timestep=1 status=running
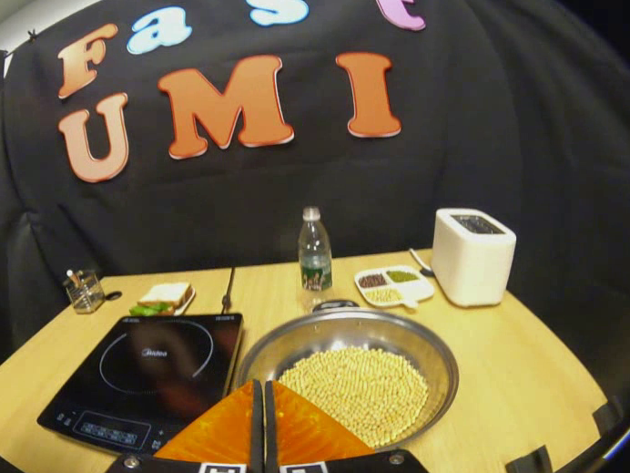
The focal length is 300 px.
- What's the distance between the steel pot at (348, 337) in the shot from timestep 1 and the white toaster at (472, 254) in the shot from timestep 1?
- 27.1cm
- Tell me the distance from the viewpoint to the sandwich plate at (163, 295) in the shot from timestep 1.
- 54.2cm
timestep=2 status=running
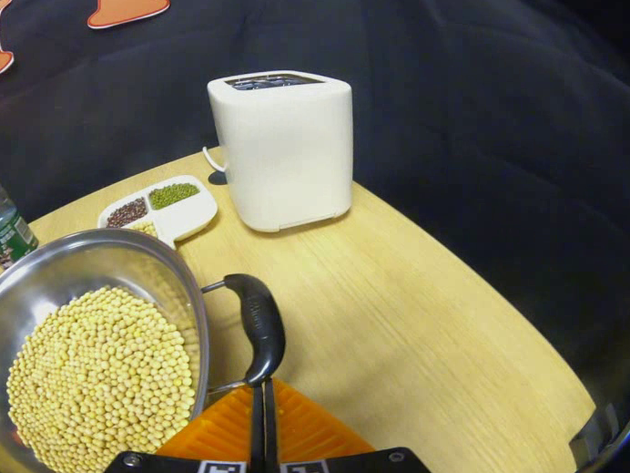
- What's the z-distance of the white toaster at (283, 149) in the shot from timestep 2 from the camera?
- 21.8cm
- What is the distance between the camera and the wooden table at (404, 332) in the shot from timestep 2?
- 19.4cm
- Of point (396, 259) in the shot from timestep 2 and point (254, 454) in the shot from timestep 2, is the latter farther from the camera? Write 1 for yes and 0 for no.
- 0
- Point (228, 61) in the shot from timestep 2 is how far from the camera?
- 45.7cm
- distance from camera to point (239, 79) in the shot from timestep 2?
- 26.7cm
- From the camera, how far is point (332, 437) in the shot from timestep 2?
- 8.2cm
